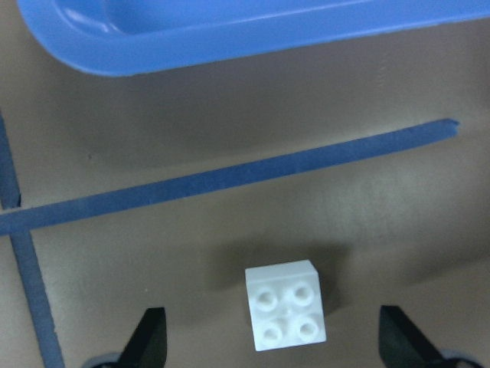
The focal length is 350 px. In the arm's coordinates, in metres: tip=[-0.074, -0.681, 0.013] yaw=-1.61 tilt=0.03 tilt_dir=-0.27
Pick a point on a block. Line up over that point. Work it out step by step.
Block: pixel (285, 313)
Going straight down, the gripper lands at: (274, 312)
Offset right in the picture ≈ 0.005 m
Offset up in the picture ≈ 0.001 m
Picture right, in the arm's axes = (cos(yaw), sin(yaw)) = (cos(-1.61), sin(-1.61)) = (-0.039, -0.999)
Picture up, in the arm's axes = (-sin(yaw), cos(yaw)) = (0.999, -0.039)
Move = offset right × picture right + offset up × picture up = 0.005 × (-0.039, -0.999) + 0.001 × (0.999, -0.039) = (0.001, -0.005) m
Target = tip + move = (-0.074, -0.681) + (0.001, -0.005) = (-0.073, -0.686) m
Length of the move = √(0.001² + (-0.005)²) = 0.005 m
Lined up to begin with (within 0.02 m)? 0.005 < 0.02, so yes
